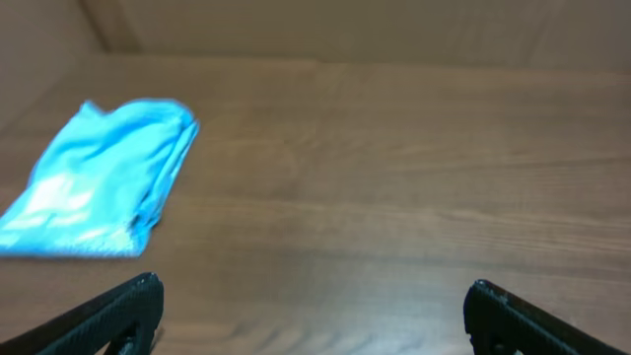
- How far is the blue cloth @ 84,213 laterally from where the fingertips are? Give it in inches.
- About 10.7 inches to the left, I think.
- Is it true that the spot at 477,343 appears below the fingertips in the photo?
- Yes.
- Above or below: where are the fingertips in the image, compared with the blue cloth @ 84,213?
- The fingertips appear below the blue cloth @ 84,213 in the image.
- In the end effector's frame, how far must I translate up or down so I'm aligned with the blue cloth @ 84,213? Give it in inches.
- Move the gripper 5.0 inches down.
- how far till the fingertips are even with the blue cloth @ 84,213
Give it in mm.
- Around 243 millimetres to go.
